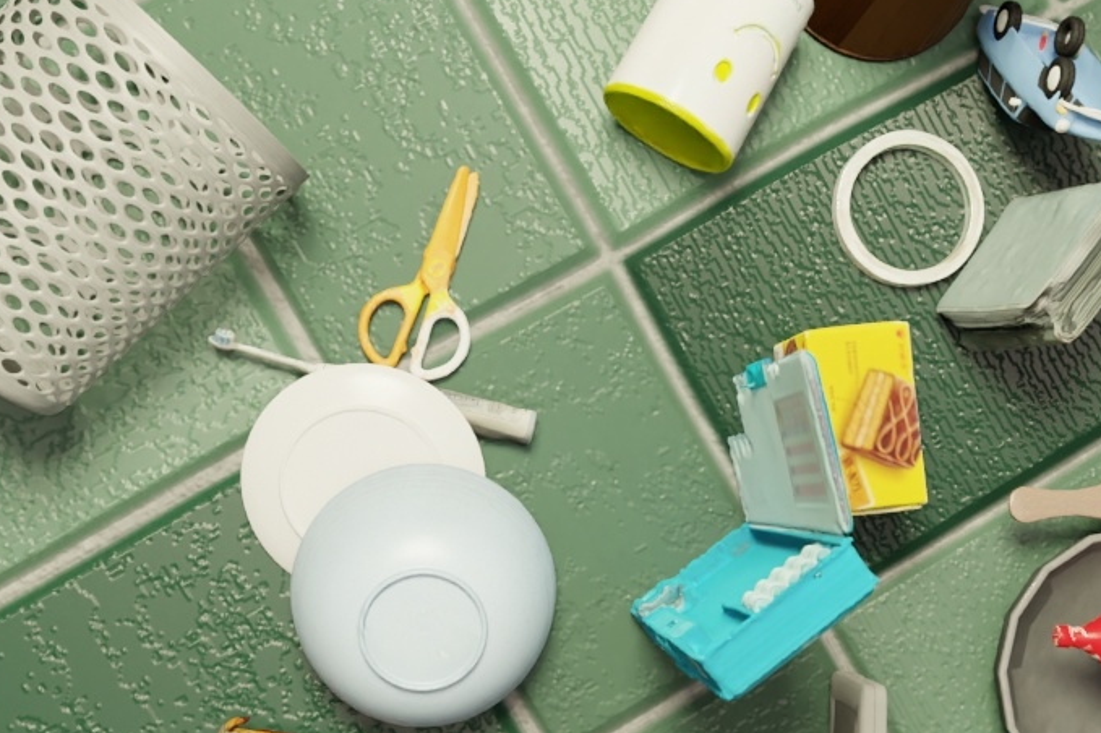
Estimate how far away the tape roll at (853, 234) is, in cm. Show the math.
Opposite edges: (908, 128), (908, 288)
Real size ≈ 9.7 cm
Apparent size = 288 - 128 = 160 px
Focal length ≈ 1490 px
Depth = focal length × real size / apparent size = 1490 × 9.7 / 160 = 90.3 cm
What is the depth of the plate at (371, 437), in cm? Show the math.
Opposite edges: (244, 509), (455, 406)
Real size ≈ 13.2 cm
Apparent size = √((455 - 244)² + (509 - 406)²) = 235 px
Depth = focal length × real size / apparent size = 1490 × 13.2 / 235 = 83.7 cm
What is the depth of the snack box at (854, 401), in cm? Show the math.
Opposite edges: (840, 325), (860, 516)
Real size ≈ 11.1 cm
Apparent size = √((860 - 840)² + (516 - 325)²) = 192 px
Depth = focal length × real size / apparent size = 1490 × 11.1 / 192 = 86.1 cm
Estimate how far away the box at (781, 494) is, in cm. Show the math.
Opposite edges: (817, 363), (679, 669)
Real size ≈ 17.6 cm
Apparent size = √((817 - 679)² + (669 - 363)²) = 336 px
Depth = focal length × real size / apparent size = 1490 × 17.6 / 336 = 78.0 cm
